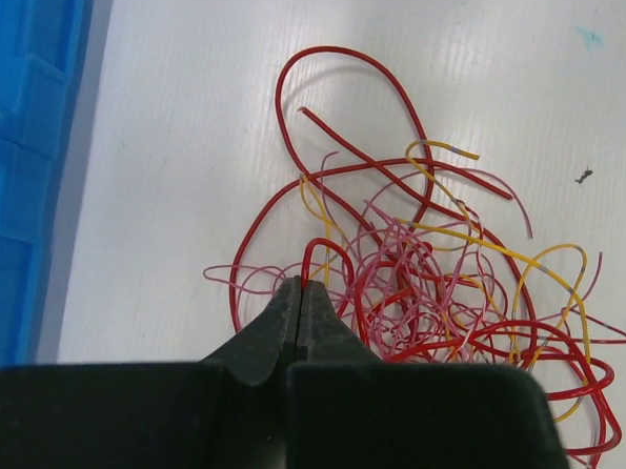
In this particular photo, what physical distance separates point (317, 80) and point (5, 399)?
23.5 centimetres

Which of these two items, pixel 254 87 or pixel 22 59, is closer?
pixel 22 59

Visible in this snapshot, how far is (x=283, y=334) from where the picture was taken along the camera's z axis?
0.303 ft

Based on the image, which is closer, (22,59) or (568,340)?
(22,59)

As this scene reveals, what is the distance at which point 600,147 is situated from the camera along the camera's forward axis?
0.239 meters

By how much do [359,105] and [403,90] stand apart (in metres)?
0.027

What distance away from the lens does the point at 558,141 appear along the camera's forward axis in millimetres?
240

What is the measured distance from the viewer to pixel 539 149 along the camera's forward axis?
239mm

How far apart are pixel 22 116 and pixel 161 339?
0.128 meters

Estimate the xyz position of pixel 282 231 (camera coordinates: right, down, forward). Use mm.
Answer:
(-17, -1, 234)

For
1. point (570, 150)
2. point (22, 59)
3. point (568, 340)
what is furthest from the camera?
point (570, 150)

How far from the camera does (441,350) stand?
0.225 meters

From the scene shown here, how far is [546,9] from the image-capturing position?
9.73 inches

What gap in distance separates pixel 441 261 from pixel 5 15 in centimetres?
24.4

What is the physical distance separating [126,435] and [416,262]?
0.212 meters

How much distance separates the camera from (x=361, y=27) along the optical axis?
24.5 centimetres

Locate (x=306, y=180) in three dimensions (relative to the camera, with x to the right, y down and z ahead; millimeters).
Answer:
(-4, -31, 236)

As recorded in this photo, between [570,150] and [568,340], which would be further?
[570,150]

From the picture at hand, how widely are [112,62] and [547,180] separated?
0.264m

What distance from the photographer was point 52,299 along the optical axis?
0.750 feet

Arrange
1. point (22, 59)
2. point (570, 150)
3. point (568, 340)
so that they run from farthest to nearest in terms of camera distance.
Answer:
point (570, 150) → point (568, 340) → point (22, 59)

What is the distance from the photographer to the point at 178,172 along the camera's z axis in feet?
0.777

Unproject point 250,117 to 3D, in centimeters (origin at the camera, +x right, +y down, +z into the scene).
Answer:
(-3.6, -6.8, 24.0)
